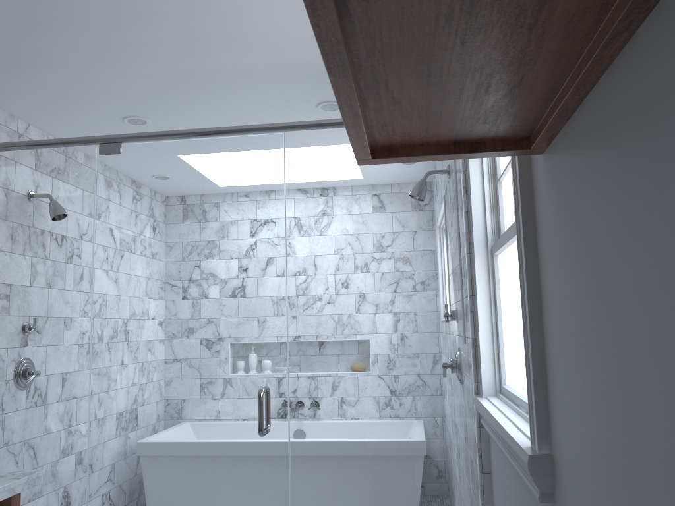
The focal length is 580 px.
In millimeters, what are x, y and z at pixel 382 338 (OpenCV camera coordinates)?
(506, 963, 6547)

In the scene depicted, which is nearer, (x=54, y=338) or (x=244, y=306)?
(x=54, y=338)

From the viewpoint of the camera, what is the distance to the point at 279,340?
21.1ft

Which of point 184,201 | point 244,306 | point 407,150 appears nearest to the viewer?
point 407,150

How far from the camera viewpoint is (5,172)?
6.14 metres

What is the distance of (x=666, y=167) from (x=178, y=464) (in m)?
5.23

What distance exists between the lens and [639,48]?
0.65 metres

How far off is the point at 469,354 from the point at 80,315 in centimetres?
372

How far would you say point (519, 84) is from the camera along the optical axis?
0.84m

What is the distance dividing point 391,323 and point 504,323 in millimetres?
3361

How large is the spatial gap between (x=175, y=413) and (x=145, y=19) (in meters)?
4.77

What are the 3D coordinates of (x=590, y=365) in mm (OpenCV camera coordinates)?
(381, 169, 880)

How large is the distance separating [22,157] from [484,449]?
6012mm

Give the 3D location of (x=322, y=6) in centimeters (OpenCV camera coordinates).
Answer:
(-2, -25, 59)

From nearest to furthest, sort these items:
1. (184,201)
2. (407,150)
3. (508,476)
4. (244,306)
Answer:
(407,150)
(508,476)
(244,306)
(184,201)

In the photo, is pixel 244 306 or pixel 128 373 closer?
pixel 128 373

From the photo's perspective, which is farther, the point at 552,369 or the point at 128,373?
the point at 128,373

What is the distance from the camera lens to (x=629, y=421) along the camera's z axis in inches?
28.7

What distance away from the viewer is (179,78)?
8.82ft

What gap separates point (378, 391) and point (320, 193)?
2678 millimetres

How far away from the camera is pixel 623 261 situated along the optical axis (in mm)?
725

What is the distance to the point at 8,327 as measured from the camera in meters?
5.24

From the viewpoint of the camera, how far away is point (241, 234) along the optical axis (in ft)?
23.6
